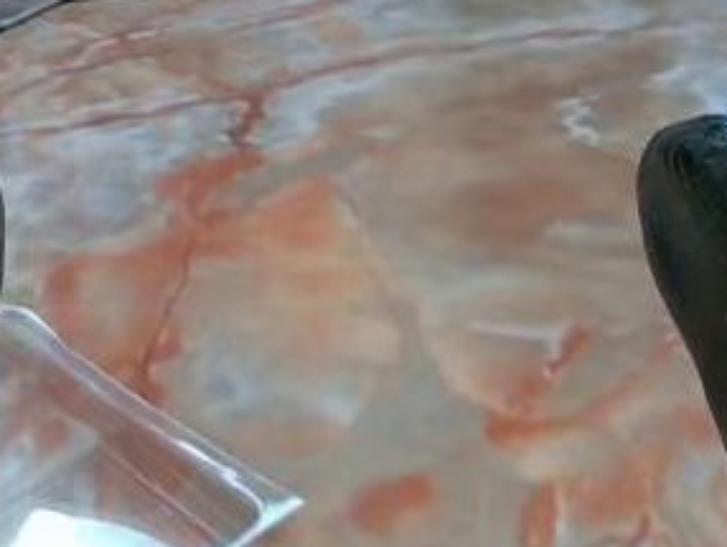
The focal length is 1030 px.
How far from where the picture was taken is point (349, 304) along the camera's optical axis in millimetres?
397

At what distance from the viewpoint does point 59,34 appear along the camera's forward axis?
2.757 ft

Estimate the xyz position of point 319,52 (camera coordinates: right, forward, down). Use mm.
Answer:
(-32, 700, -150)

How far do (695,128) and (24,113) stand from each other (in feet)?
2.059

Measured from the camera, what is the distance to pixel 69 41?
0.810m

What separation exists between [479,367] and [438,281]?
0.060 meters

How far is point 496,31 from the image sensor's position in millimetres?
688

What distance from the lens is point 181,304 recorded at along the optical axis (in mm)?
409

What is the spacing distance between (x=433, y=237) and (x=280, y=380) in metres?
0.113

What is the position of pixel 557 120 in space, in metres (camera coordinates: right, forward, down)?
(0.097, 0.539, -0.077)

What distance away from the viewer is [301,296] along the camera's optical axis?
40.6 cm

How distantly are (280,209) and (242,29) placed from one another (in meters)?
0.345

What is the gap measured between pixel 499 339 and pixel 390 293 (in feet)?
0.174

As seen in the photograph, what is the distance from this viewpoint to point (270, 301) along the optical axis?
0.404m

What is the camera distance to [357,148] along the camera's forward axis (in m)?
0.537

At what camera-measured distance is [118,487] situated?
1.054 ft

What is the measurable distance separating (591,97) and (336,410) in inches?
11.43

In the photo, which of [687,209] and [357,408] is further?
[357,408]

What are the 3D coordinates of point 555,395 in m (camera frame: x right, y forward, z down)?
(0.059, 0.336, 0.039)

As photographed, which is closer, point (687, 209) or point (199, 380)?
point (687, 209)
